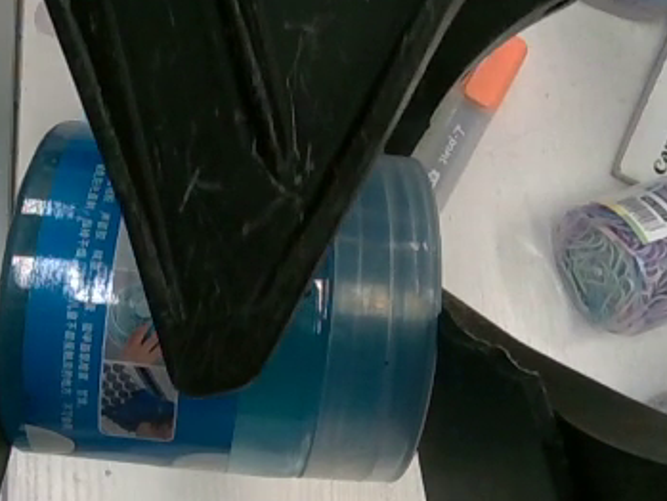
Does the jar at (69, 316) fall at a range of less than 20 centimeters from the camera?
Yes.
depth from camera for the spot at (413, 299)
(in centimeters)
12.2 centimeters.
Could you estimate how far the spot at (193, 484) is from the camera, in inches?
12.1 inches.
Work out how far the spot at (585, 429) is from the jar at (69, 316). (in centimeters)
7.4 centimeters.
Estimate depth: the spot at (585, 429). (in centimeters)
8.1 centimeters.
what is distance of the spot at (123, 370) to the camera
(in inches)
4.5 inches.
